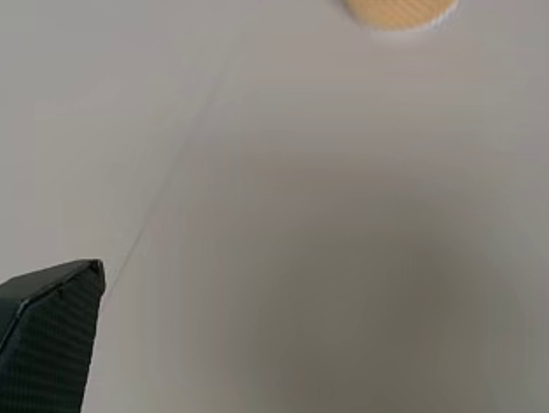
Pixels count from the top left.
Report the depth difference of the point at <224, 4> with respect to the point at <420, 109>. A rough figure will do. Tell me briefly.

Something like 7 centimetres.

Find the depth of the point at <86, 272>. A rough figure will do. Tell me briefly.

Around 10 centimetres.

What distance is there between the point at <187, 209> and the point at <420, 109>? A rough figure will do. Tell me briefly.

I get 11 centimetres.

Quick one: depth of the point at <187, 209>? A rough figure will do. Tell me briefly.

32 centimetres from the camera.

What's the camera's distance to the point at <247, 111>? A rough figure will do. Tell me briefly.

33 centimetres.

How far does the point at <329, 4> lie from the point of view of this shot? A rough figure will do. Tell me briefly.

Roughly 35 centimetres from the viewpoint.

Check whether the distance from the camera to the point at <46, 350> exceeds 5 centimetres.

Yes.

